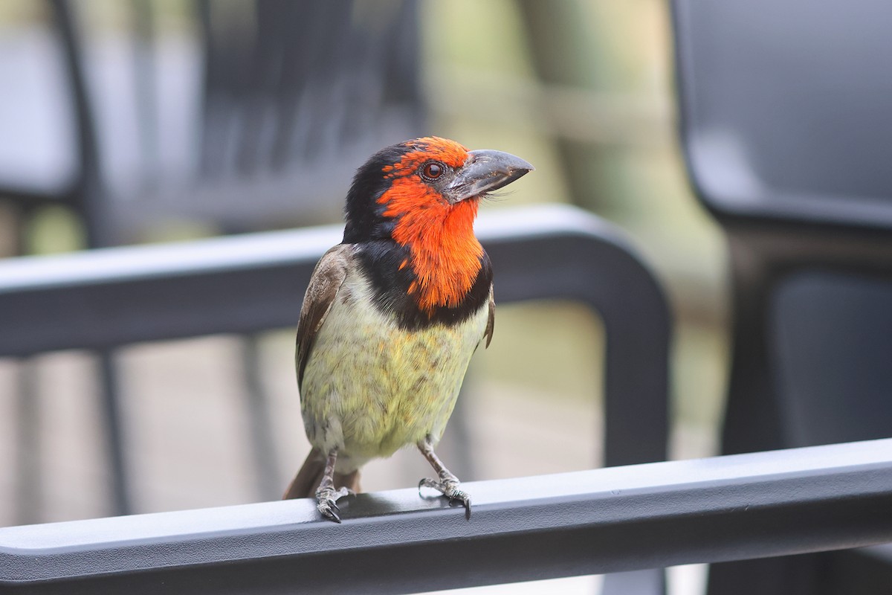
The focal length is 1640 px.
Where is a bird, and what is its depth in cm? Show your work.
Position in the image: (397, 316)
Edges: (335, 519), (447, 139)
Span in pixels = sqrt((447 - 335)**2 + (519 - 139)**2) = 396 px
Real span ~ 14.5 cm
Distance from the camera = focal length * real span / span in pixels = 1640 * 14.5 / 396 = 60.1 cm
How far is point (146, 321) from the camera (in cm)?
70.2
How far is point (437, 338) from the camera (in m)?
0.60
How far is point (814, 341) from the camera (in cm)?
88.8
